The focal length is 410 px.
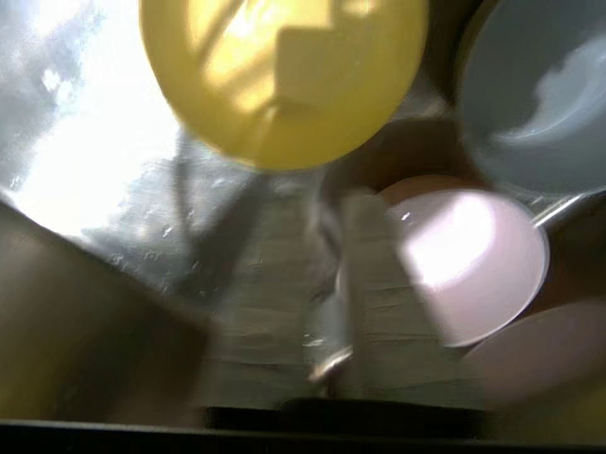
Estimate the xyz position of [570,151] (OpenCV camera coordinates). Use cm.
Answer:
(13.4, -3.8, 21.4)

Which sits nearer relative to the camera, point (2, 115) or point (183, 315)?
point (2, 115)

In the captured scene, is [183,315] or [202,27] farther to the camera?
[183,315]

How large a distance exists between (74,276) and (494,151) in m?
0.252

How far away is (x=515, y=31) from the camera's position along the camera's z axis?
0.623ft

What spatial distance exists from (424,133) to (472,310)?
11.4 cm

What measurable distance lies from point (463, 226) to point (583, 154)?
0.233 feet

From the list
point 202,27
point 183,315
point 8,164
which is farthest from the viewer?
point 183,315

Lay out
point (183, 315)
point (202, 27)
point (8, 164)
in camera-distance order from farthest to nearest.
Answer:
point (183, 315) > point (8, 164) > point (202, 27)

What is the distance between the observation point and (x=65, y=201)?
236 mm

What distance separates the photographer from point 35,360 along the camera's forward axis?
0.727 feet

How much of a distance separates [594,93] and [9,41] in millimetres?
285

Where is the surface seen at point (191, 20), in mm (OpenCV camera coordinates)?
(-46, -85, 168)

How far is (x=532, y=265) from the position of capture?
237 mm

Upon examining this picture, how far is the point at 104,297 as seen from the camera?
0.257m

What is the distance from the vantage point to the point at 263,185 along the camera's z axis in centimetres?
24.0

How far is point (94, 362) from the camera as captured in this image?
0.788 feet

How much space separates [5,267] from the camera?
0.229 meters

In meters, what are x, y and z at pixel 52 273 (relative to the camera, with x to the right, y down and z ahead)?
(-0.154, 0.029, 0.244)

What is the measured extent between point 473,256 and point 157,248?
7.78 inches

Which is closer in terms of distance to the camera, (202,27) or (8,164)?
(202,27)

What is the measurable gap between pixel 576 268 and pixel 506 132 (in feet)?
0.354

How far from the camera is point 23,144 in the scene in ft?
0.711
